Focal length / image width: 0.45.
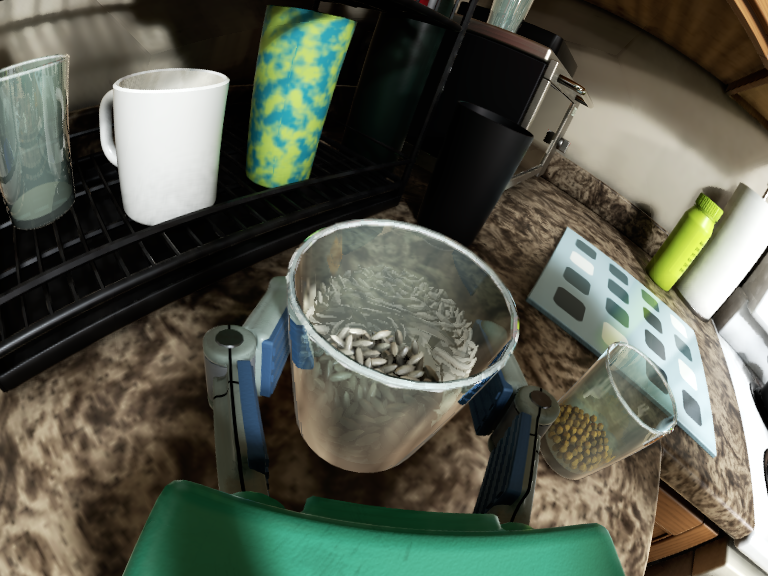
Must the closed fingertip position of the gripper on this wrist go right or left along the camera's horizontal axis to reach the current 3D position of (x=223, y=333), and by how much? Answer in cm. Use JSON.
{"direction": "left", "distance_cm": 4.4}

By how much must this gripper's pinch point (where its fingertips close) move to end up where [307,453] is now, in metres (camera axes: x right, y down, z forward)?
(-0.041, 0.069, 0.038)

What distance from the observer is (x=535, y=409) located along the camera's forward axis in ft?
0.287

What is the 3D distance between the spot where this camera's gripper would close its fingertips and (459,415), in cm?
11.6

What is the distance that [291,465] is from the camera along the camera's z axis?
156 millimetres

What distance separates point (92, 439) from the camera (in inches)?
4.77

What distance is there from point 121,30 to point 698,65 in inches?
40.35

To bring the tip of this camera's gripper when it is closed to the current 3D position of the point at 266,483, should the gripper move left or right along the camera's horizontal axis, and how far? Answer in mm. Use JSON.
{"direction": "left", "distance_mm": 26}

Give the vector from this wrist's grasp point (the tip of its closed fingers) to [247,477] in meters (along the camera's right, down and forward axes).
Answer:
(-0.028, 0.019, -0.068)

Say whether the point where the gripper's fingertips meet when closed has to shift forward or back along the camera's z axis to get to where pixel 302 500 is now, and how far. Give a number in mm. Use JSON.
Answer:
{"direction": "forward", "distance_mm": 18}

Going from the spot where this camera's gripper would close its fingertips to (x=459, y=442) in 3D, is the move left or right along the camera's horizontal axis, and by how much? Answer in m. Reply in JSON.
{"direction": "right", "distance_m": 0.046}

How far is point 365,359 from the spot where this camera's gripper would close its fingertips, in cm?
2.4

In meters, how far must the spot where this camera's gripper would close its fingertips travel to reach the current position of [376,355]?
0.019

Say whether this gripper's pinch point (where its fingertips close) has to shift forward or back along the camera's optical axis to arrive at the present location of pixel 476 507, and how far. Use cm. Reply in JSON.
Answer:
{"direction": "back", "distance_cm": 5.1}

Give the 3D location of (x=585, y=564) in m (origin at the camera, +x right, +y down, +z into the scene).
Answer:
(0.030, 0.041, 0.033)

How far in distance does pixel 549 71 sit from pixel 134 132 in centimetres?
41.7

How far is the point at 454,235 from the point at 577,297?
0.550 feet

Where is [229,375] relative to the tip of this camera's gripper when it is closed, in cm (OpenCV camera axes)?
(-3.7, 0.2, -5.1)

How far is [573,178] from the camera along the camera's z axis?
0.723 meters

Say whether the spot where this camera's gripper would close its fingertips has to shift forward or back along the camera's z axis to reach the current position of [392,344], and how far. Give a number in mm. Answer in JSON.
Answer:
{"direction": "forward", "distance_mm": 25}
